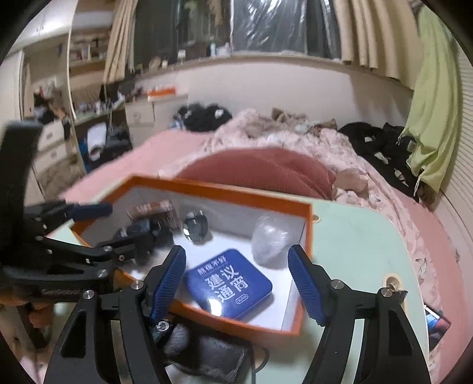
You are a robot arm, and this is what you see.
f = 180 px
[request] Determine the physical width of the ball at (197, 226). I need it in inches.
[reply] approx. 1.3 inches
